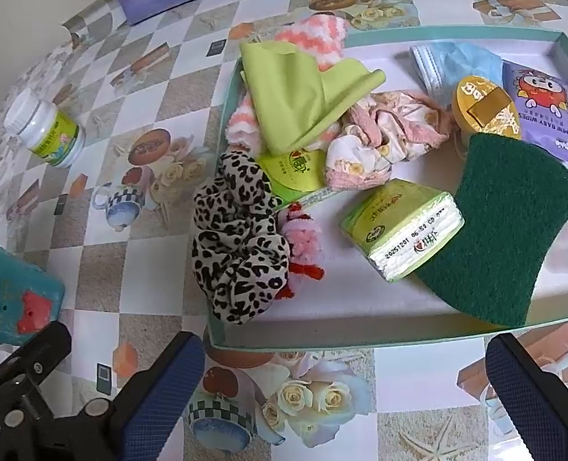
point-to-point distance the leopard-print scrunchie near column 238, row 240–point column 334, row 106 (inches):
3.9
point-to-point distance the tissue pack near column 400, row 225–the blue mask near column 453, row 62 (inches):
6.2
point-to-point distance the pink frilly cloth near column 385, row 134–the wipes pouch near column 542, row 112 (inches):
4.8
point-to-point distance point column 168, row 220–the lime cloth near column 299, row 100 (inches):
5.6
